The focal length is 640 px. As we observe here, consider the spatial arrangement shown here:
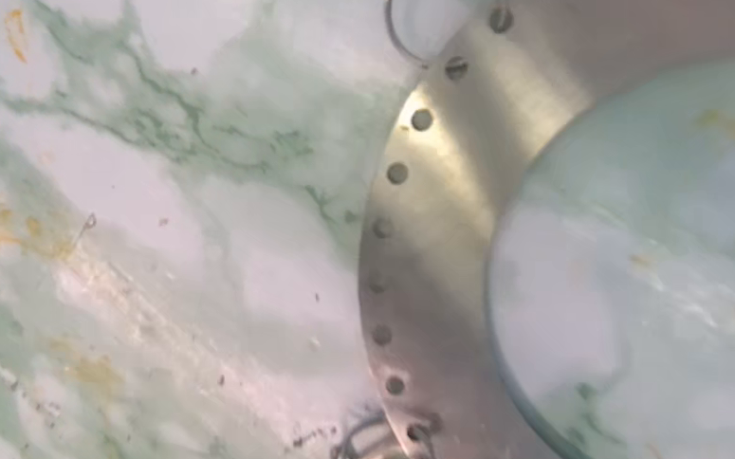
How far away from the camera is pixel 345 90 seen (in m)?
0.139

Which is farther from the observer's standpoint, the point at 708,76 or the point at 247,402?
the point at 247,402

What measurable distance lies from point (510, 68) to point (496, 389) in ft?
0.209

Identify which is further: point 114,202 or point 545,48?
point 114,202

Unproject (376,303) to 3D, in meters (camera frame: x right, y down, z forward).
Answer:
(0.002, 0.016, 0.144)

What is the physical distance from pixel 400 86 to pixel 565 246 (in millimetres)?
46

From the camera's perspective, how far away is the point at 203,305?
6.05 inches

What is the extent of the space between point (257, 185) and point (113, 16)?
50 millimetres

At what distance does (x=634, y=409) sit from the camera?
0.468ft

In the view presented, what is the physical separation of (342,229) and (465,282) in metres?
0.028

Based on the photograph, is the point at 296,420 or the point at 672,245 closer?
the point at 672,245

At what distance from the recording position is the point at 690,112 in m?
0.130

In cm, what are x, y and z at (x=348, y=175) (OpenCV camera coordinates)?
(-0.4, -1.1, 14.2)

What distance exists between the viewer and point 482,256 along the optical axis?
14.0 cm

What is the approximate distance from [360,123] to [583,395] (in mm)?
73

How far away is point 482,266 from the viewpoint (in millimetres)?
140

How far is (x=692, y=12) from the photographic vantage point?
126 millimetres

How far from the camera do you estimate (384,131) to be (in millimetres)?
139

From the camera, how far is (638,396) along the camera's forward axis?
142 mm

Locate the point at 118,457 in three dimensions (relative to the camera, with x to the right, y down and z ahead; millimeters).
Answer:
(-68, 59, 166)

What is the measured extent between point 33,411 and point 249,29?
116 mm
